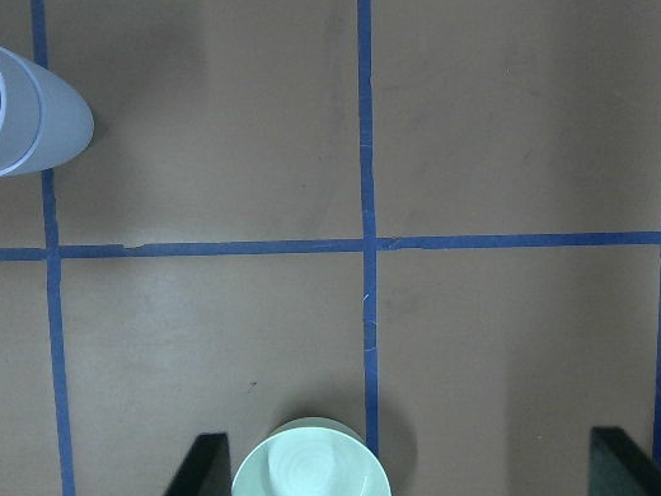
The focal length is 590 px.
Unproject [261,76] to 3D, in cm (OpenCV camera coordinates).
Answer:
(-5.2, -13.0, 44.8)

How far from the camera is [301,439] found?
48.5 cm

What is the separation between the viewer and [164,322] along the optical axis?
477 millimetres

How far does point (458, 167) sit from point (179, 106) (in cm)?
21.8

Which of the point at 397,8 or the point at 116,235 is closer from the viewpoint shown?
the point at 397,8

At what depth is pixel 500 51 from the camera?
1.446 feet

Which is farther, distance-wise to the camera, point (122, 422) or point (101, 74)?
point (122, 422)

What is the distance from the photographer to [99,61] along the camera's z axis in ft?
1.48

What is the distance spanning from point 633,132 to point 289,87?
0.885 feet

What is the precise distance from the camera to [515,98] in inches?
17.54

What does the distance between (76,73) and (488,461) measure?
0.45m

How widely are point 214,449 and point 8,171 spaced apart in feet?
0.95

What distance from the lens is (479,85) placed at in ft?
1.46

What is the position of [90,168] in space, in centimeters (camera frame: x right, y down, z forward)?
(-18.3, -6.1, 46.1)

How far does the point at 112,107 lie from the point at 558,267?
36.8 cm

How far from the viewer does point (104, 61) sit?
1.475 feet

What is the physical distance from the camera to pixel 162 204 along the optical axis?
0.46 meters

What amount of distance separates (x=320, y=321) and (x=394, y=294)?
0.06 meters

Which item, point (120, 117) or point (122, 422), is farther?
point (122, 422)

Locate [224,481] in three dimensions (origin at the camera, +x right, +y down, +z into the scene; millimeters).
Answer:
(-25, 55, 143)

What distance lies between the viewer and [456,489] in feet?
1.61
